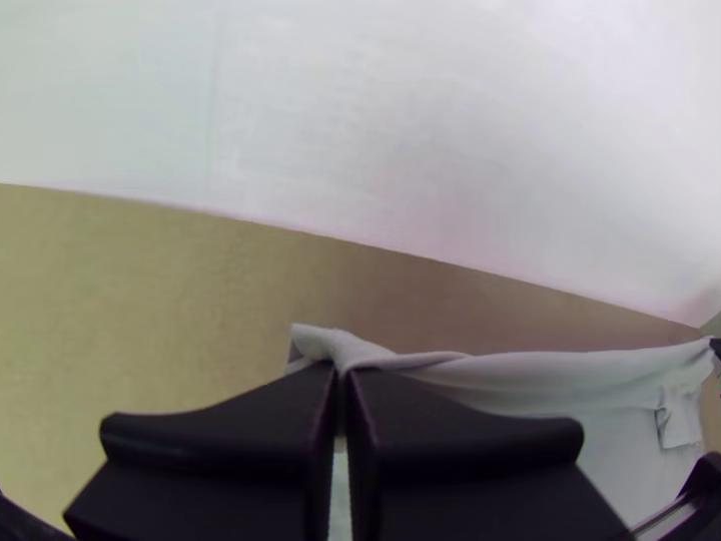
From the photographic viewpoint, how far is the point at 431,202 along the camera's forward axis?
25.7 centimetres

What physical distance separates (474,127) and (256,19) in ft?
0.489

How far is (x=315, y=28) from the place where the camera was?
0.150 m

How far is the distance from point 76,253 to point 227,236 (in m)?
0.112

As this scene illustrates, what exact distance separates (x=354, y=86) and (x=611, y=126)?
0.198 meters

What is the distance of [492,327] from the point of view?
0.852 ft

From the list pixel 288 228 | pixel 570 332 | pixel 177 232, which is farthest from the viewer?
pixel 570 332

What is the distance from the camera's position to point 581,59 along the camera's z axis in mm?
159

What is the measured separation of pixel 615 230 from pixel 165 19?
1.375 feet

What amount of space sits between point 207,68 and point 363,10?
92 mm

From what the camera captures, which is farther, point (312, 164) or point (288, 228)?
point (288, 228)

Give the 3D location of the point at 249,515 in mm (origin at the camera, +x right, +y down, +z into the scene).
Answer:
(-13, 29, 32)

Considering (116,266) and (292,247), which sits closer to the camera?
(116,266)

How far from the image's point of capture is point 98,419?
13.0cm

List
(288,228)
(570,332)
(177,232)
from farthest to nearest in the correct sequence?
1. (570,332)
2. (288,228)
3. (177,232)

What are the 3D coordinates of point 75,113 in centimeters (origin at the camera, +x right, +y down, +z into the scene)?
(-19.2, -10.9, 15.7)

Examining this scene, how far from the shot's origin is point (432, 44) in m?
0.161

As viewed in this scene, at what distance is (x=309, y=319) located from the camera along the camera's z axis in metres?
0.212

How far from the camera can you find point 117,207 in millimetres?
207

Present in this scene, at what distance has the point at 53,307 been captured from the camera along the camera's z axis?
0.492 ft

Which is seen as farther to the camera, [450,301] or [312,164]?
[450,301]

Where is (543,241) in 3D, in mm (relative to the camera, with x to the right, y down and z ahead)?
(174, -27, 297)

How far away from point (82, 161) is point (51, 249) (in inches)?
2.82
